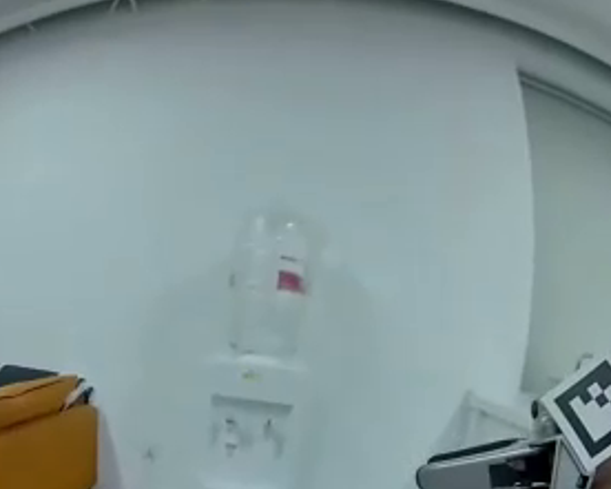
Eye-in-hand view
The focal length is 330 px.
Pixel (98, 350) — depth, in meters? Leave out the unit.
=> 1.24
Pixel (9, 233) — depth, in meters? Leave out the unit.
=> 1.39
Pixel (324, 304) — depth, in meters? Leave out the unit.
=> 1.32
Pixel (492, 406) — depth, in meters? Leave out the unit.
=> 1.08
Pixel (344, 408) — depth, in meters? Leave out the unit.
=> 1.21
